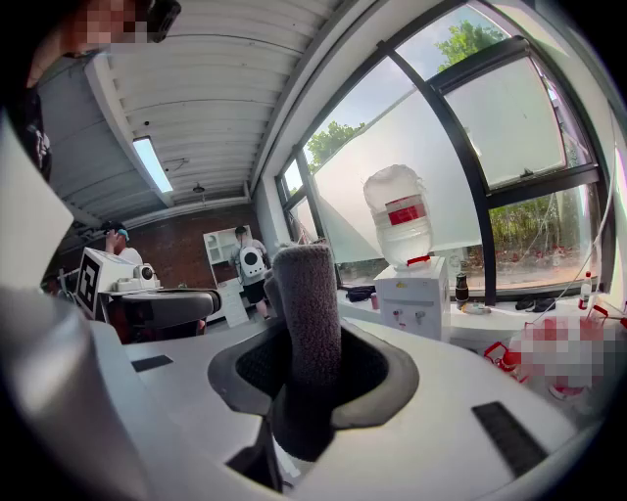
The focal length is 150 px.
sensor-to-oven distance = not in frame
